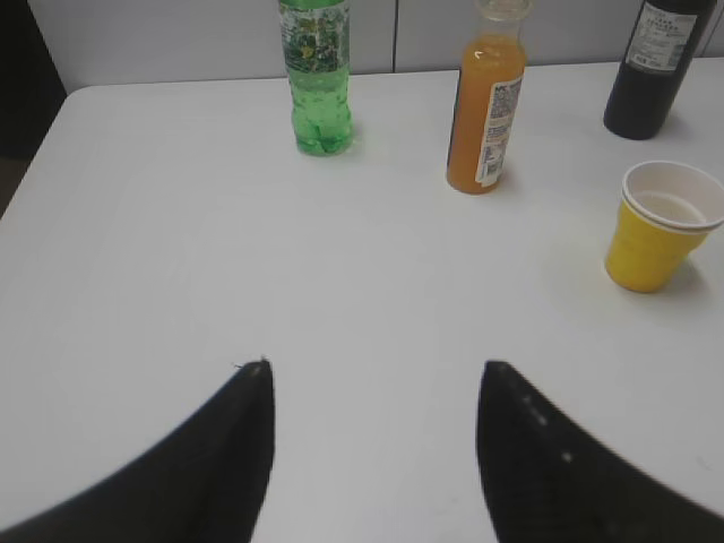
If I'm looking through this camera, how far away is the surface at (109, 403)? 364 mm
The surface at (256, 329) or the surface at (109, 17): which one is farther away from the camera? The surface at (109, 17)
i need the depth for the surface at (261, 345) 398 mm
